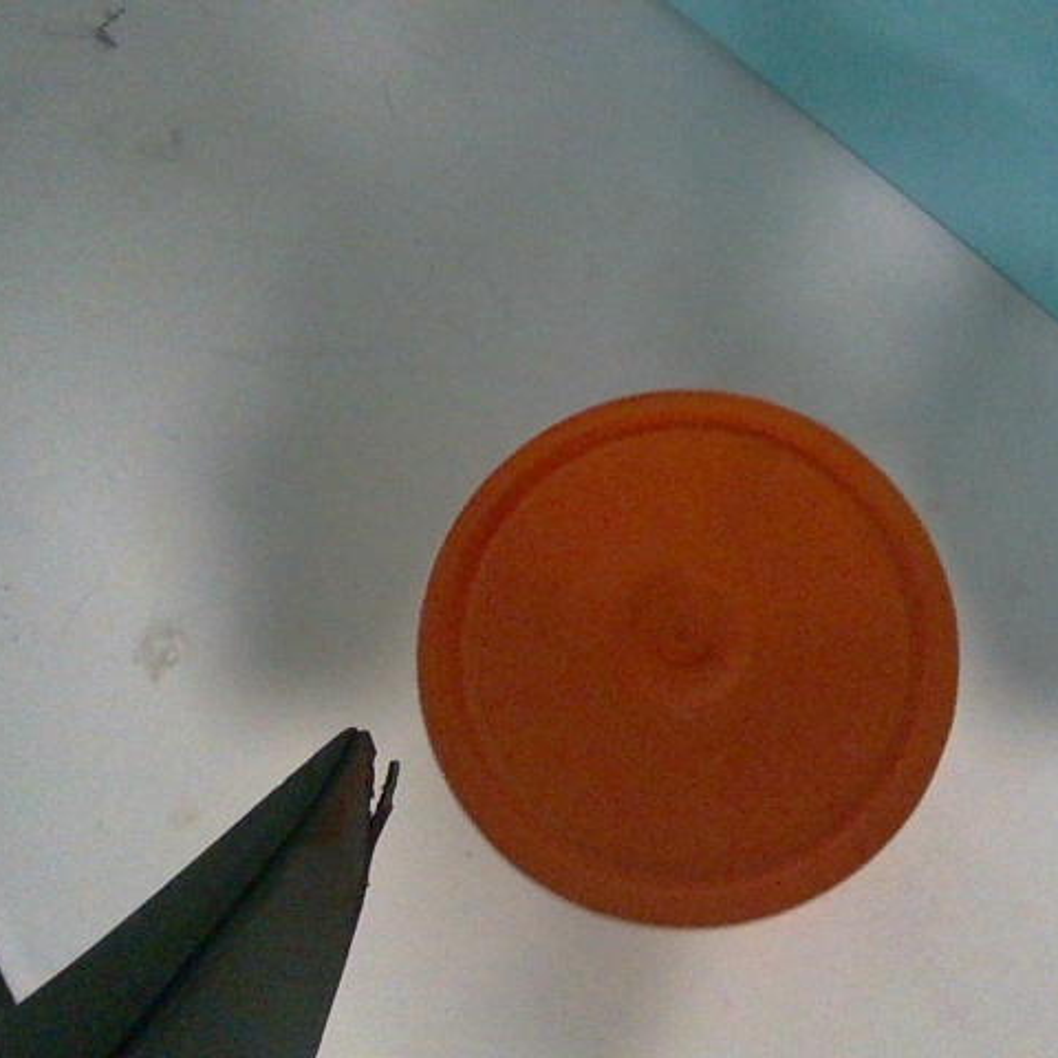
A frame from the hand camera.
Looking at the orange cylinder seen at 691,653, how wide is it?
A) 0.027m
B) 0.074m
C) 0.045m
C)
